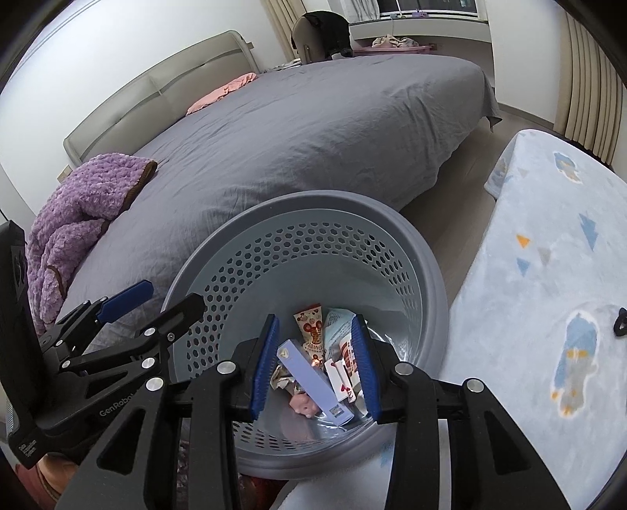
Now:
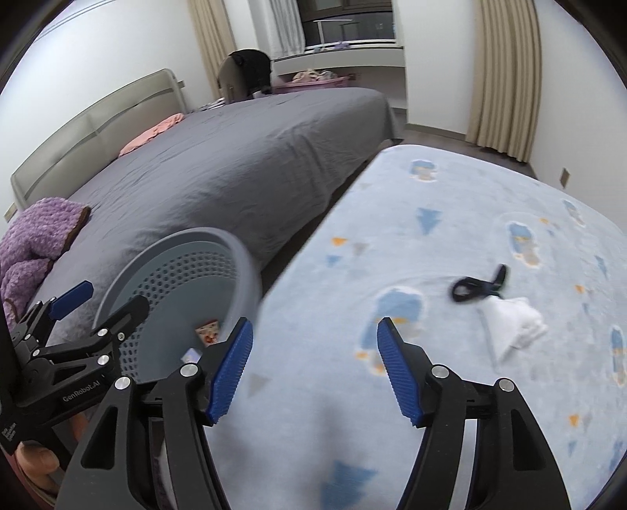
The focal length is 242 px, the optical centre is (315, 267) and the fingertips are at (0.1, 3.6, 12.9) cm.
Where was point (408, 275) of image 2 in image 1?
[587, 299]
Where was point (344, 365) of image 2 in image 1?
[540, 409]
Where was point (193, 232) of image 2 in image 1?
[316, 195]
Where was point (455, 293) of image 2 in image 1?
[617, 326]
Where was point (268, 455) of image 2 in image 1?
out of view
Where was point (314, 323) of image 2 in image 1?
[515, 355]
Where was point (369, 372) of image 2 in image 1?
[558, 415]
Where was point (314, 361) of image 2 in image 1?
[513, 405]
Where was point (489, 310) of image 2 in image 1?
out of view
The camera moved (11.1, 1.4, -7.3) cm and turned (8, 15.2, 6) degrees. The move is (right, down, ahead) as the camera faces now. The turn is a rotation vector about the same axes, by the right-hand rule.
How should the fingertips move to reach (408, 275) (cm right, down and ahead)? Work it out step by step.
Match in image 1: (587, 299)
Lens distortion: too large to triangulate
Depth ≈ 23.1 cm
Right of the camera ≈ 9.4 cm
Down from the camera ≈ 0.8 cm
Offset = (right, down, depth) - fingertips = (9.4, 0.8, 23.1) - (0.1, 3.6, 12.9) = (9.3, -2.8, 10.2) cm
Would closing now pinch that exact spot? no
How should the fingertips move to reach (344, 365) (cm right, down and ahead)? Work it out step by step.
Match in image 1: (540, 409)
Lens distortion: too large to triangulate
Depth ≈ 18.3 cm
Right of the camera ≈ 2.4 cm
Down from the camera ≈ 7.9 cm
Offset = (right, down, depth) - fingertips = (2.4, 7.9, 18.3) - (0.1, 3.6, 12.9) = (2.3, 4.3, 5.4) cm
Would closing now pinch that exact spot? no
